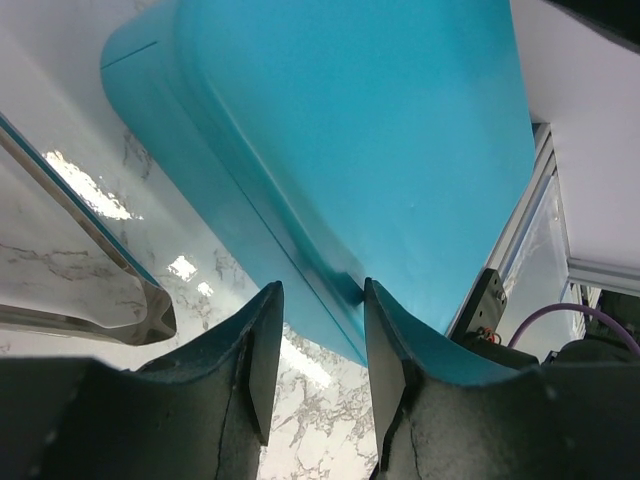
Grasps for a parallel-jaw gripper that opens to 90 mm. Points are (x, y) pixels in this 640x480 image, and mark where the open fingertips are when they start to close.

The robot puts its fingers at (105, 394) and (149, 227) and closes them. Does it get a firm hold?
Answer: No

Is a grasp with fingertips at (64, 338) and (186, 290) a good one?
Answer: Yes

